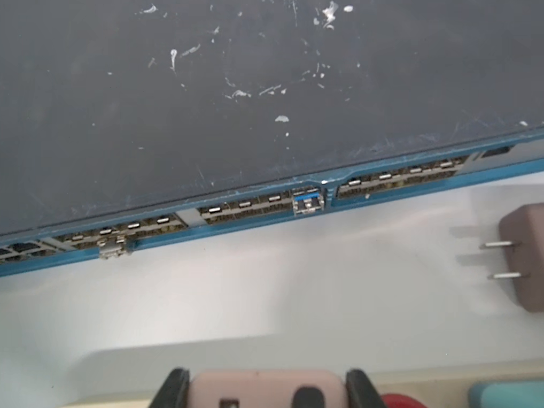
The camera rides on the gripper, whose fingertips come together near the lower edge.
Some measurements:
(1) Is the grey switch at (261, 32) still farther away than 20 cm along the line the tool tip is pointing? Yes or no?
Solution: no
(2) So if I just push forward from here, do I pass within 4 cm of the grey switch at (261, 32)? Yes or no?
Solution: no
